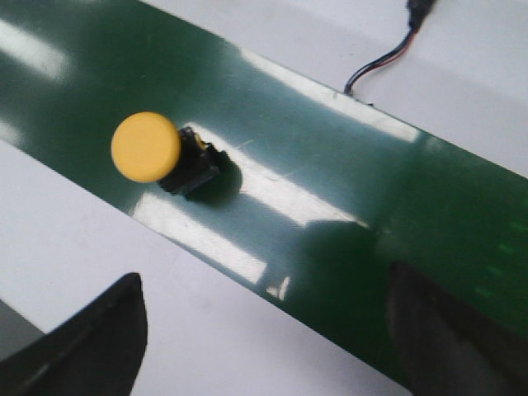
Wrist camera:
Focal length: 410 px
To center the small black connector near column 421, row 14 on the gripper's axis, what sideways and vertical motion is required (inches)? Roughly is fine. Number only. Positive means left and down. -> [-5, -3]
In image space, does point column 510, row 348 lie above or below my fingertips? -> below
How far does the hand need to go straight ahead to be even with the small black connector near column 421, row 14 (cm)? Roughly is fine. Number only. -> 26
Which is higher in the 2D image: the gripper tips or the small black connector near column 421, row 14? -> the small black connector near column 421, row 14
